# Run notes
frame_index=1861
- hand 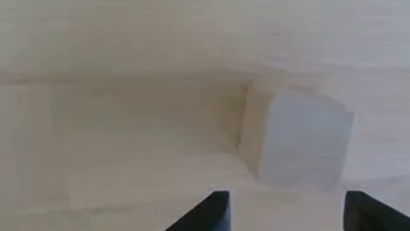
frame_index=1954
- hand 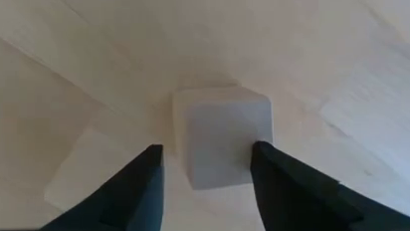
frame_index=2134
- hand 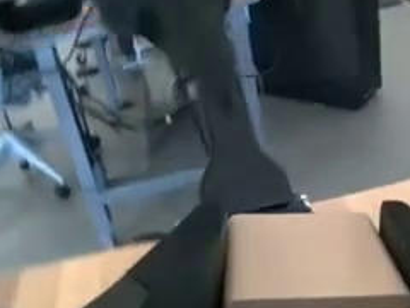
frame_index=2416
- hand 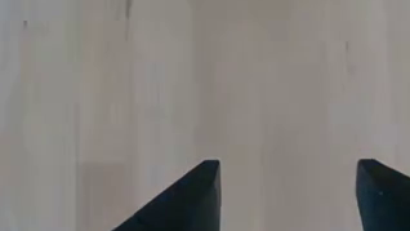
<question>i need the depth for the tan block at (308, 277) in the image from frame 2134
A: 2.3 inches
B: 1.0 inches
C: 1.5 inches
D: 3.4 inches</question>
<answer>D</answer>
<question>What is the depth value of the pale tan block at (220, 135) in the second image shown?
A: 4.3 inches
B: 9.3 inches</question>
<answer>A</answer>
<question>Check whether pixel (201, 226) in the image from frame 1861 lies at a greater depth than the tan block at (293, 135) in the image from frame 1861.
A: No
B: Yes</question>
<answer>A</answer>
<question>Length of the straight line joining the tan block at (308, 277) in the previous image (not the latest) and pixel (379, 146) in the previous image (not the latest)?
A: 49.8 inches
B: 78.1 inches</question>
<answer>B</answer>
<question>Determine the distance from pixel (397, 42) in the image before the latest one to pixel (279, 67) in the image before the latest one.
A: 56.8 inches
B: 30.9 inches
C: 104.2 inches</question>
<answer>B</answer>
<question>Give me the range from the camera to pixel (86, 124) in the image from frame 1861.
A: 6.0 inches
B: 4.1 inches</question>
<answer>A</answer>
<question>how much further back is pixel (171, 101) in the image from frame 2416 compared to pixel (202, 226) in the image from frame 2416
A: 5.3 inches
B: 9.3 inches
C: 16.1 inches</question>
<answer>B</answer>
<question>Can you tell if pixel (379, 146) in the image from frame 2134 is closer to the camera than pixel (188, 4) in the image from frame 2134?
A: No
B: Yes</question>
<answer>A</answer>
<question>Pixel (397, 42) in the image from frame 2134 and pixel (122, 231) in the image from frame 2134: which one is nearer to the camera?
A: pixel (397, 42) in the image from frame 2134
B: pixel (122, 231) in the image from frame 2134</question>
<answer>B</answer>
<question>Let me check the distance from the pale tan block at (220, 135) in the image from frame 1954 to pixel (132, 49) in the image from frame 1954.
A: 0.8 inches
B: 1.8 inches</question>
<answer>B</answer>
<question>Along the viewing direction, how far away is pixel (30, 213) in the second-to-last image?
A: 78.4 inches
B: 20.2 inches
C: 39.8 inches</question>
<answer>A</answer>
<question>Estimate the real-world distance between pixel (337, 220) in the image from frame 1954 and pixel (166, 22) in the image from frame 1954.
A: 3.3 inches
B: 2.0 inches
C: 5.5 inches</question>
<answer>A</answer>
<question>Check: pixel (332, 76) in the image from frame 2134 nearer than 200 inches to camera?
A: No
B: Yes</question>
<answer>B</answer>
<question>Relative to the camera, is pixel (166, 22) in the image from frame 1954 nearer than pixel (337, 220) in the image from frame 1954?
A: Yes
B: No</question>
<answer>B</answer>
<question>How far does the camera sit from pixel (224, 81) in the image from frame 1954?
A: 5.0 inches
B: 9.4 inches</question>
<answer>A</answer>
